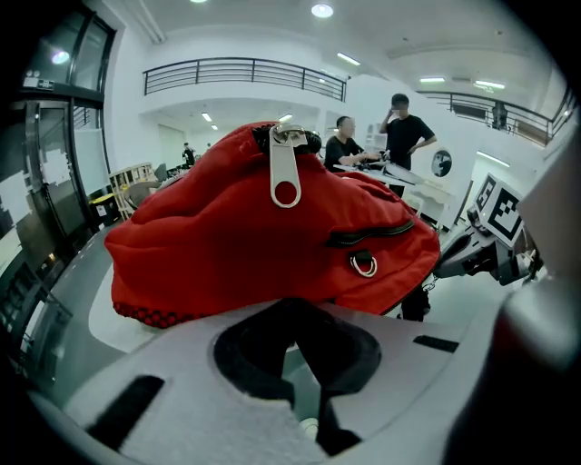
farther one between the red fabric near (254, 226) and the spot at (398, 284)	the spot at (398, 284)
